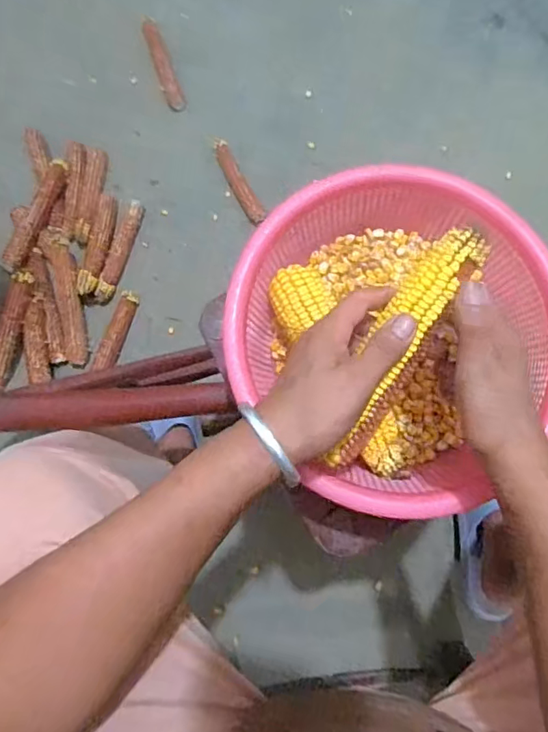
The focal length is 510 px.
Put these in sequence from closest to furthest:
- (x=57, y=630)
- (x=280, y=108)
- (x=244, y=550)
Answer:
(x=57, y=630), (x=244, y=550), (x=280, y=108)

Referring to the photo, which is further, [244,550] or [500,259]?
[244,550]

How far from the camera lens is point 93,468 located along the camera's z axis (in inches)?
16.16

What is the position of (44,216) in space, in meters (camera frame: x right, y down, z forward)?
(-0.403, -0.267, 0.911)

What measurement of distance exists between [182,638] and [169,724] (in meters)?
0.052

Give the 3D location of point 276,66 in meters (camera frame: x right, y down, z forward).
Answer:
(0.004, -0.580, 0.939)

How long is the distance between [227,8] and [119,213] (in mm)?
471

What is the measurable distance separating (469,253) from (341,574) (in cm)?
63.3

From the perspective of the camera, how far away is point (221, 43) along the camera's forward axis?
948 mm

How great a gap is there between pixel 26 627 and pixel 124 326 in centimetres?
65.3

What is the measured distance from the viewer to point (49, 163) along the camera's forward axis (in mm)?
944

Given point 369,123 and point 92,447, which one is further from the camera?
point 369,123

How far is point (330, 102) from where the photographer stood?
925 millimetres

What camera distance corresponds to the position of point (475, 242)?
0.330 metres

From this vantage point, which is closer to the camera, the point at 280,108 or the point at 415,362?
the point at 415,362

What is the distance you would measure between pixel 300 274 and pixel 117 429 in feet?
0.806

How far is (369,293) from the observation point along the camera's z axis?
1.176 ft

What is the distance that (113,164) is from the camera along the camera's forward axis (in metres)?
0.949

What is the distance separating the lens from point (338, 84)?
0.924 metres

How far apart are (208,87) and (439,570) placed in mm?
943

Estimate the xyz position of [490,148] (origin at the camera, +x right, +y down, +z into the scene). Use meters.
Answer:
(0.402, -0.404, 0.891)

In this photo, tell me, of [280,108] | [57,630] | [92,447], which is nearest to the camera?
[57,630]

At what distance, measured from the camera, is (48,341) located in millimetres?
878
